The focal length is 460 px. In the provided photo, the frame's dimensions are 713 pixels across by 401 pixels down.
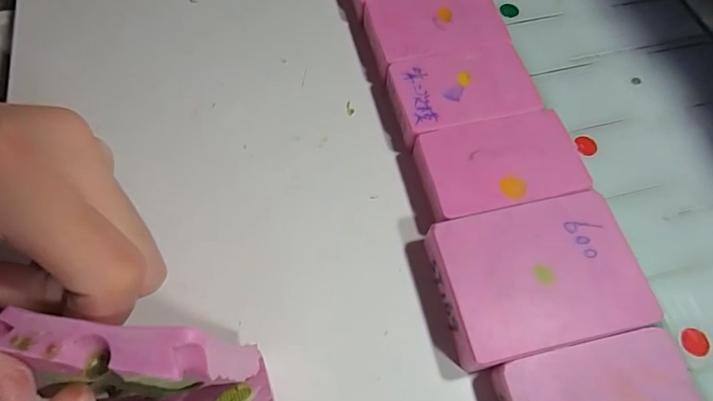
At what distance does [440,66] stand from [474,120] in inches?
1.32

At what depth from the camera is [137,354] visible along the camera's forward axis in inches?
4.16

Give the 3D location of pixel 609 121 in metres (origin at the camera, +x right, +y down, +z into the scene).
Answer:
(0.127, -0.040, 0.229)

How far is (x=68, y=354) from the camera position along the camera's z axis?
0.11 metres

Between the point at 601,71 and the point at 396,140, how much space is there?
119mm

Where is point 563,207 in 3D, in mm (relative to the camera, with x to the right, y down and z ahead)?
(86, 3, 191)

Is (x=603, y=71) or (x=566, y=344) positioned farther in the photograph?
(x=603, y=71)

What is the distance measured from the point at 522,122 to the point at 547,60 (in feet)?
0.19

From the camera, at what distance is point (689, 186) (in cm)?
21.4

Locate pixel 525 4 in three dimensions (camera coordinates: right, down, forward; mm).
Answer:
(98, -114, 266)

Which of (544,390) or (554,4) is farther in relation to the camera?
(554,4)

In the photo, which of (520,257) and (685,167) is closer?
(520,257)

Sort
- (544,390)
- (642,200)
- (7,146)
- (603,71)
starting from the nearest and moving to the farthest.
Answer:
(7,146)
(544,390)
(642,200)
(603,71)

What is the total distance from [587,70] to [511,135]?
7.6cm

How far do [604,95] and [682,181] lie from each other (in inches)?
2.18

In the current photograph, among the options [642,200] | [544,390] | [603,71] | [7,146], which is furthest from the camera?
[603,71]

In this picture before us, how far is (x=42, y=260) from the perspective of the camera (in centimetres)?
10.8

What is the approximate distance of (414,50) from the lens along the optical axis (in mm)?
229

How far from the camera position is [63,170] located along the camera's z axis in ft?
0.38

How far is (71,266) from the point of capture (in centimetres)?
10.9

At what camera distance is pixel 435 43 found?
23.1cm

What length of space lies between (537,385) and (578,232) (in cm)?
6.3

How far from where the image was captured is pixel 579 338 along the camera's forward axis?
6.72 inches
